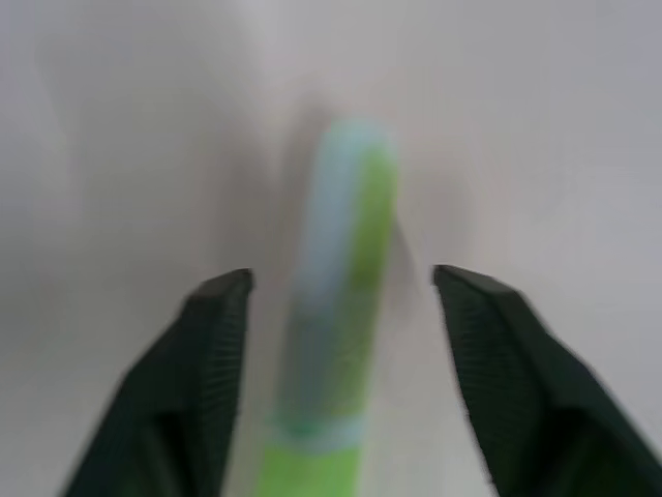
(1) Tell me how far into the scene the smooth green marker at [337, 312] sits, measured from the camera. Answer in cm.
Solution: 9.4 centimetres
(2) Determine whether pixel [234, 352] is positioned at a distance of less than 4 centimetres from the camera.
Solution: no
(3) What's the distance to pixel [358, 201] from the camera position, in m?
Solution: 0.101 metres
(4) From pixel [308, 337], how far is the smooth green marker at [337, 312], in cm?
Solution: 0.9 centimetres
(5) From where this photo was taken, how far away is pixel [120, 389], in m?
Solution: 0.067 metres
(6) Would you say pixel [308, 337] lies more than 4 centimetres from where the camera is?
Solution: yes
